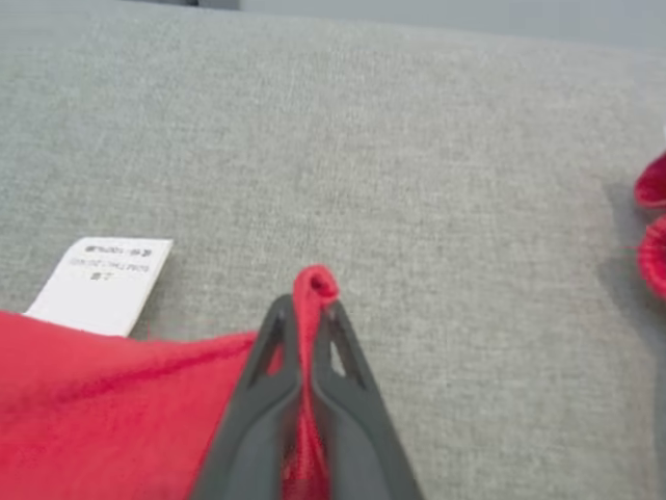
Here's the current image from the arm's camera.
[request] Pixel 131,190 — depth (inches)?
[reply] 6.0
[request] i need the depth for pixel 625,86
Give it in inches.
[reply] 8.2
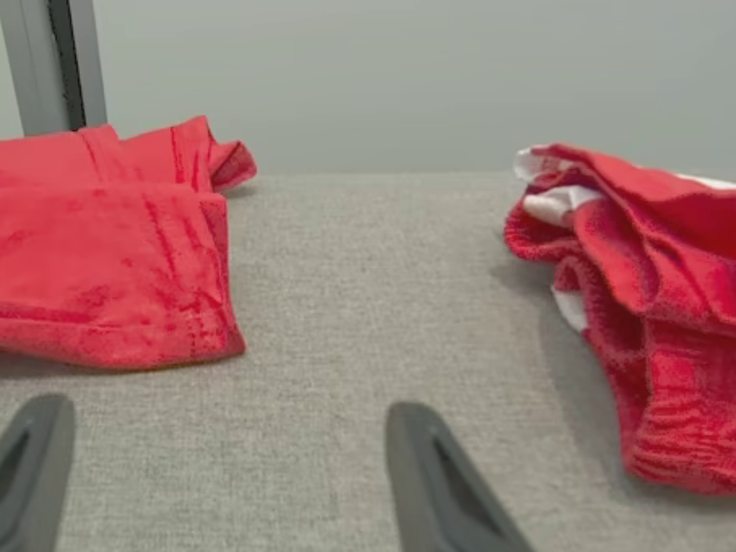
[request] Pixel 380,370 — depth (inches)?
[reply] 9.4
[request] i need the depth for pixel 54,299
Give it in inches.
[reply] 8.8
